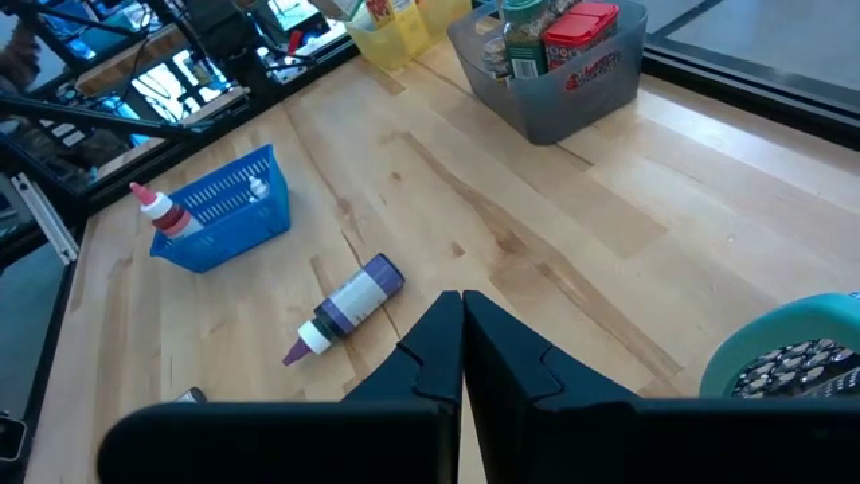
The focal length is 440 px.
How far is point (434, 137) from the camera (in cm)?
51.7
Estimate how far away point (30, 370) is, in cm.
49.5
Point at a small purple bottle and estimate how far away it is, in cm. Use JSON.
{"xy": [371, 287], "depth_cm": 36.0}
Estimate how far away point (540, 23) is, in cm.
41.8
